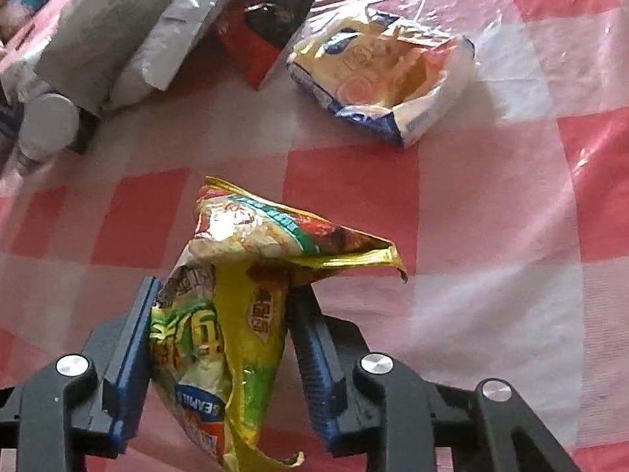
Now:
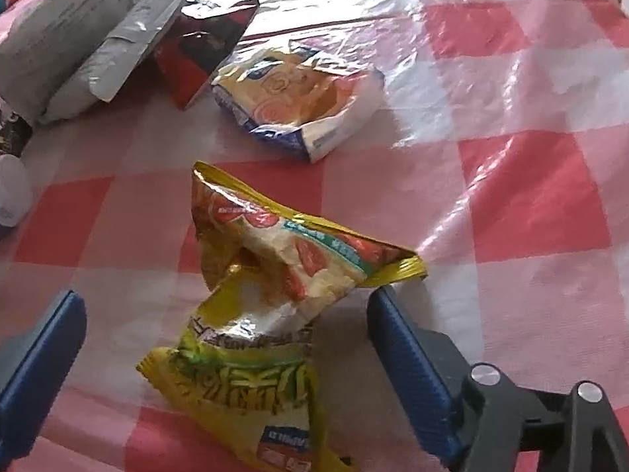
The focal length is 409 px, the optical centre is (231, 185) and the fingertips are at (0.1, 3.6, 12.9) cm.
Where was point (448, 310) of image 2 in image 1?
[551, 316]
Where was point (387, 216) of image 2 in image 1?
[488, 208]
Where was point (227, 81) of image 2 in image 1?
[304, 59]
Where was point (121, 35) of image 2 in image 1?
[173, 14]
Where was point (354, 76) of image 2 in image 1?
[444, 47]
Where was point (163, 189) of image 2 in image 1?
[247, 179]
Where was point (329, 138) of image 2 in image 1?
[422, 120]
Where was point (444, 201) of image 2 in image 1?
[548, 190]
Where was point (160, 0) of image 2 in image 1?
out of view
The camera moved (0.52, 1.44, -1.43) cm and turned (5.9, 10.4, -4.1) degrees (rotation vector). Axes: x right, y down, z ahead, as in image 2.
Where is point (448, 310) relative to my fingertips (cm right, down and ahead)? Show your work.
Match in image 1: (551, 316)
Lens distortion: too large to triangulate
Depth ≈ 11.2 cm
Right of the camera ≈ 6.9 cm
Down from the camera ≈ 4.0 cm
Offset = (right, down, depth) - fingertips = (6.9, 4.0, 11.2) - (0.1, 3.6, 12.9) = (6.8, 0.4, -1.7) cm
Would the fingertips close on that exact spot? no
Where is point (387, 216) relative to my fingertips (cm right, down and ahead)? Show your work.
Match in image 1: (488, 208)
Lens distortion: too large to triangulate
Depth ≈ 14.2 cm
Right of the camera ≈ 5.7 cm
Down from the camera ≈ 1.1 cm
Offset = (right, down, depth) - fingertips = (5.7, 1.1, 14.2) - (0.1, 3.6, 12.9) = (5.6, -2.5, 1.3) cm
Would the fingertips close on that exact spot? no
